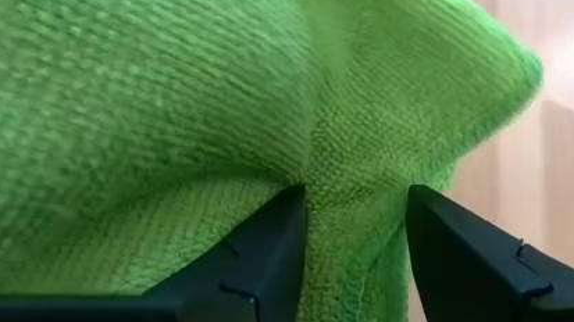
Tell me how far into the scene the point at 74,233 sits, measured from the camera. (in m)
around 0.089 meters
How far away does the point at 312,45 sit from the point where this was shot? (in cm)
around 10.7 centimeters
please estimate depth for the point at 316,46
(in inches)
around 4.3 inches
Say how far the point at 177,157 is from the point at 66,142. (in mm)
around 20 millimeters
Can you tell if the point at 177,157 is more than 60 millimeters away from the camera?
yes
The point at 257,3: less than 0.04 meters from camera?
no
